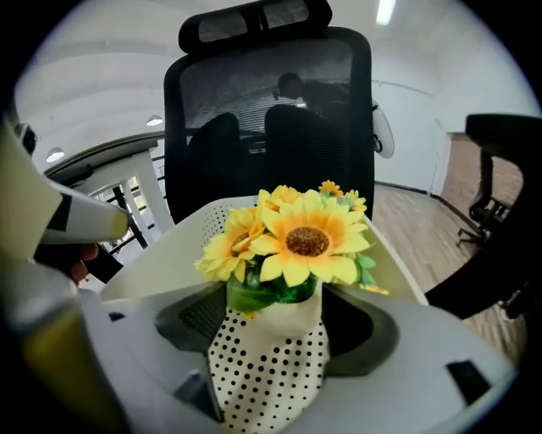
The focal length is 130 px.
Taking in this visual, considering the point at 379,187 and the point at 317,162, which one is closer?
the point at 317,162

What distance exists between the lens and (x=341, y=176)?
19.8 cm

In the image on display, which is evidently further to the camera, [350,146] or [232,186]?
[232,186]

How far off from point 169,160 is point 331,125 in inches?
14.07

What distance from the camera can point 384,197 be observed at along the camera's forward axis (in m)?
1.665

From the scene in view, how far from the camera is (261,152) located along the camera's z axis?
21.5 centimetres

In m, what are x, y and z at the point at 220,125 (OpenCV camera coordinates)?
(-0.103, -0.185, 0.212)

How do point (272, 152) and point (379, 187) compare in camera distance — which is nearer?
point (272, 152)

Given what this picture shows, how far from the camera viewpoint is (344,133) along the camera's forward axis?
17.7 cm

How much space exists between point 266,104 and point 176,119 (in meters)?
0.222

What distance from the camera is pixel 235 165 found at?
23.0 centimetres

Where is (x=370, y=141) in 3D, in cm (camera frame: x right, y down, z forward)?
(16.7, -13.0, 16.9)

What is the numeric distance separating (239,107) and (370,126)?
24.1 centimetres

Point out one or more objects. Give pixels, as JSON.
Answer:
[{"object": "white perforated basket", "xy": [183, 247]}, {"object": "sunflower bouquet", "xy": [306, 241]}, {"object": "black mesh office chair", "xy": [262, 118]}, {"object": "white dotted paper wrapper", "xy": [272, 364]}]

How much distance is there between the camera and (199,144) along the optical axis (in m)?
0.229

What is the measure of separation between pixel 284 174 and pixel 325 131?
103 mm

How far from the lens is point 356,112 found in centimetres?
16.0

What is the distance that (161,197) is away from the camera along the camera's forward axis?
11.72 inches
